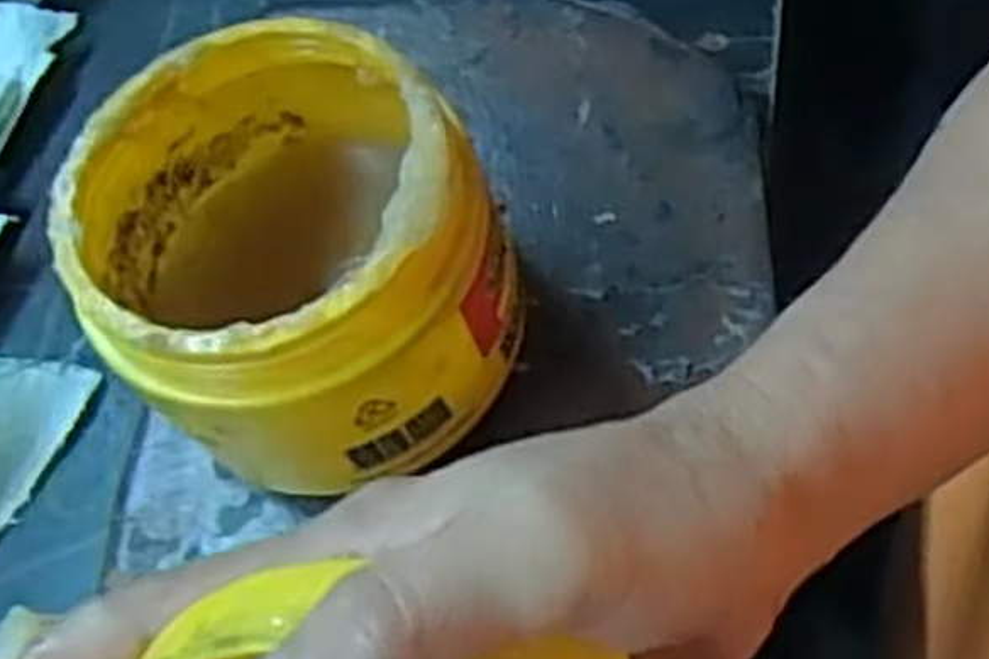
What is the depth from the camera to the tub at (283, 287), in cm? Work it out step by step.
Edge pixels: (286, 16), (283, 497)
Real size across the view: about 11.9 cm
Size in the image = sqrt((286 - 283)^2 + (497 - 16)^2) = 481 px
Focal length: about 1340 px
Depth = focal length * real size / size in the image = 1340 * 11.9 / 481 = 33.2 cm
